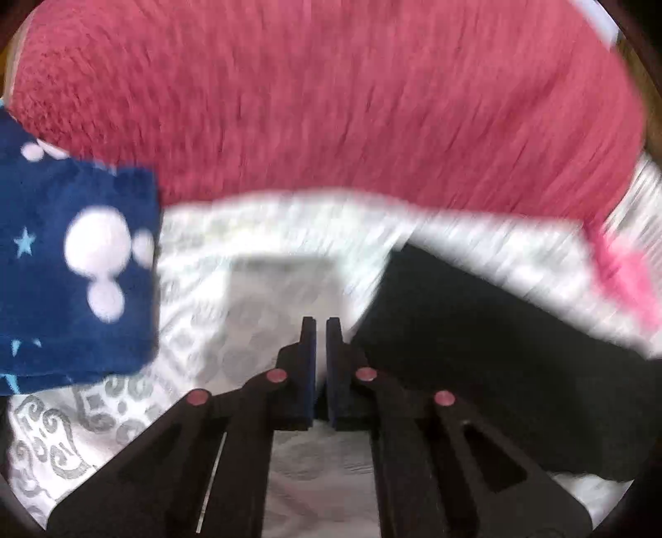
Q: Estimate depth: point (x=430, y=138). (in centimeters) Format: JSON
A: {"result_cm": 16.7}
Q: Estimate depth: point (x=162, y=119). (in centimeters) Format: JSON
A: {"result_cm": 14.7}
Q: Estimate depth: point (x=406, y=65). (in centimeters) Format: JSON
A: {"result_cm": 13.1}
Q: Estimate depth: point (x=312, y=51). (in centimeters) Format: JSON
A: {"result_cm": 12.6}
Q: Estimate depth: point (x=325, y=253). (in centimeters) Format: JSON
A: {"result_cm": 21.0}
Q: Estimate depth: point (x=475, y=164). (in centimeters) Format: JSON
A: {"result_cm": 17.8}
